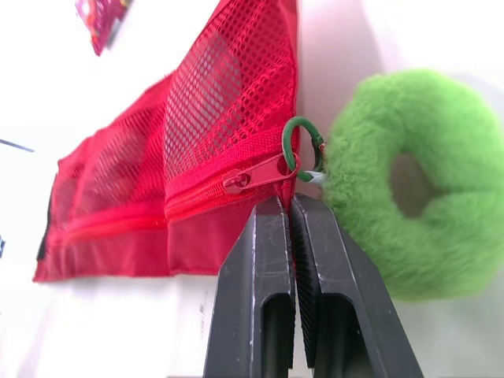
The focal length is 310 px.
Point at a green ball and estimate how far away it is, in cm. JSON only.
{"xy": [439, 253], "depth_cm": 7.4}
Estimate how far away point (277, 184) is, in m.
0.096
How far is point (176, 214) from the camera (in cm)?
14.7
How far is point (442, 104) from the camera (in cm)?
7.9
